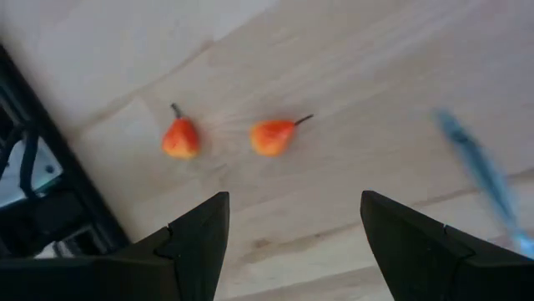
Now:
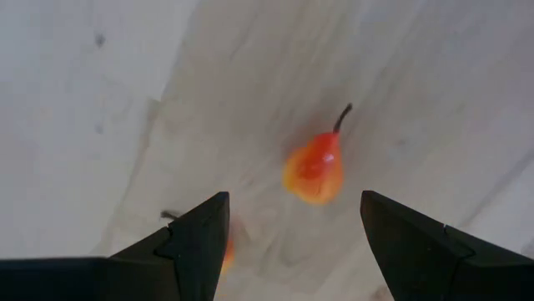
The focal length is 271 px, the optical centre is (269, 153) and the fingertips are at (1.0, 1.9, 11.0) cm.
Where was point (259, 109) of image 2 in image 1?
[264, 83]
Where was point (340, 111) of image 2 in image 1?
[305, 115]
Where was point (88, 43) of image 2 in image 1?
out of view
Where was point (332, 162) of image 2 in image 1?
[285, 138]
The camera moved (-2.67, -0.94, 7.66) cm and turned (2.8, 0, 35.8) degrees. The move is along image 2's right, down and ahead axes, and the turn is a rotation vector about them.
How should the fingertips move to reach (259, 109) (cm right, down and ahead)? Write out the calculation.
In image 1: (264, 83)
Lens distortion: small
With the camera's turn undone = (264, 83) rotated by (-2.8, 0, -35.8) degrees = (228, 112)
Parallax in x = 228 − 259 = -31 px
Pixels from centre = 228 − 269 = -41 px
Depth = (focal length × move right − pixels from centre × move ahead) / parallax = (271 × (-2.67) − (-41) × 7.66) / (-31) = (-723.57 − (-314.06)) / (-31) = -409.51 / (-31) = 13.2 cm
Right of the camera = (x − centre x) × depth / focal length = (259 − 269) × 13.2 / 271 = -0.5 cm
Down from the camera = (y − centre y) × depth / focal length = (109 − 153) × 13.2 / 271 = -2.1 cm
Offset = (right, down, depth) − fingertips = (-0.5, -2.1, 13.2) − (1.0, 1.9, 11.0) = (-1.5, -4.0, 2.2) cm
Between the fingers? no
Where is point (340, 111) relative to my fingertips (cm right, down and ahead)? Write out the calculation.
In image 1: (305, 115)
Lens distortion: small
With the camera's turn undone = (305, 115) rotated by (-2.8, 0, -35.8) degrees = (280, 114)
Parallax in x = 280 − 340 = -60 px
Pixels from centre = 280 − 269 = 11 px
Depth = (focal length × move right − pixels from centre × move ahead) / parallax = (271 × (-2.67) − 11 × 7.66) / (-60) = (-723.57 − 84.26) / (-60) = -807.83 / (-60) = 13.5 cm
Right of the camera = (x − centre x) × depth / focal length = (340 − 269) × 13.5 / 271 = 3.5 cm
Down from the camera = (y − centre y) × depth / focal length = (111 − 153) × 13.5 / 271 = -2.1 cm
Offset = (right, down, depth) − fingertips = (3.5, -2.1, 13.5) − (1.0, 1.9, 11.0) = (2.5, -4.0, 2.5) cm
Between the fingers? no
